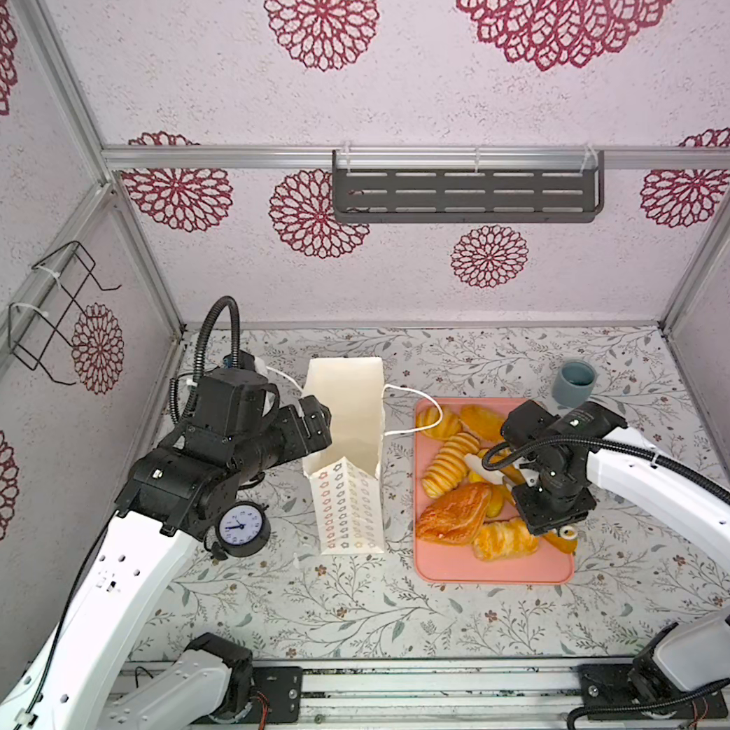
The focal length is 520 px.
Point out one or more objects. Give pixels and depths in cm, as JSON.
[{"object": "white paper gift bag", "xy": [345, 471], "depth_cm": 72.4}, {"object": "glazed brown fake pastry", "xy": [455, 516], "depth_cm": 85.6}, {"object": "round scored fake bun", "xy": [445, 423], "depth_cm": 101.4}, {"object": "aluminium base rail", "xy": [539, 697], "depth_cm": 76.9}, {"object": "grey-blue cup", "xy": [572, 387], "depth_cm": 104.8}, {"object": "small black alarm clock", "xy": [242, 528], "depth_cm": 89.3}]
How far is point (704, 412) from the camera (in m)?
1.141
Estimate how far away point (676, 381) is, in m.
1.140
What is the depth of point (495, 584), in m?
0.856
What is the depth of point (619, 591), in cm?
85.4
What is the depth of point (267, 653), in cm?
79.6
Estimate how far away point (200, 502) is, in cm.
46.4
